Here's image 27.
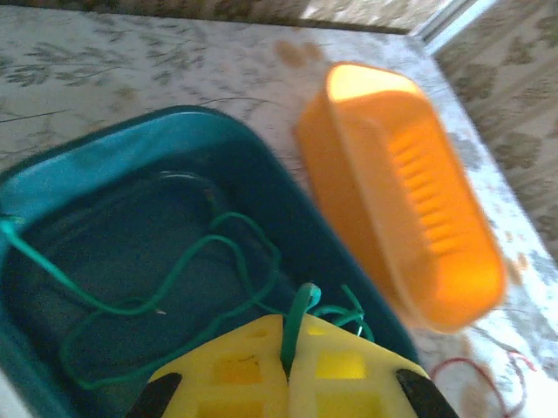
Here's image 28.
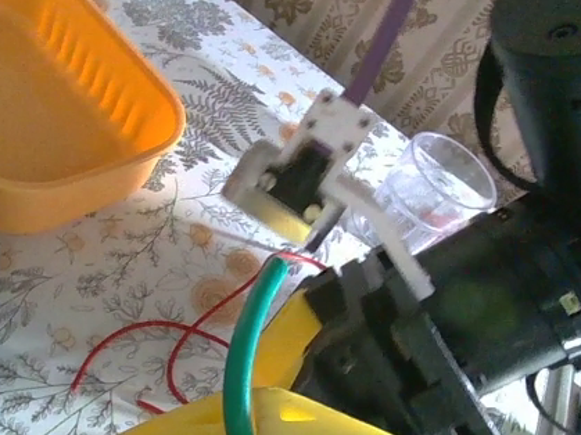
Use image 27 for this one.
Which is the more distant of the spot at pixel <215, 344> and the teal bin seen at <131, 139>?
That would be the teal bin seen at <131, 139>.
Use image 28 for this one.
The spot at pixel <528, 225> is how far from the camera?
The camera is 0.192 metres from the spot at pixel <528, 225>.
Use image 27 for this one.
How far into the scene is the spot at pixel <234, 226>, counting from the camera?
Approximately 0.250 metres.
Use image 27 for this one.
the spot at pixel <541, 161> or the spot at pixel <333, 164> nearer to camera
The closer one is the spot at pixel <333, 164>.
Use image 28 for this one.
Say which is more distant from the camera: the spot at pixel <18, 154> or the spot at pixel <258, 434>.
I think the spot at pixel <18, 154>.
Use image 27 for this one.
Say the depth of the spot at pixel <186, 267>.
It's roughly 0.223 metres from the lens.
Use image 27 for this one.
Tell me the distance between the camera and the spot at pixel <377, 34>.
It's roughly 0.510 metres from the lens.
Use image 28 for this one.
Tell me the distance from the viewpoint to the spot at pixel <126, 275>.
Roughly 0.351 metres.
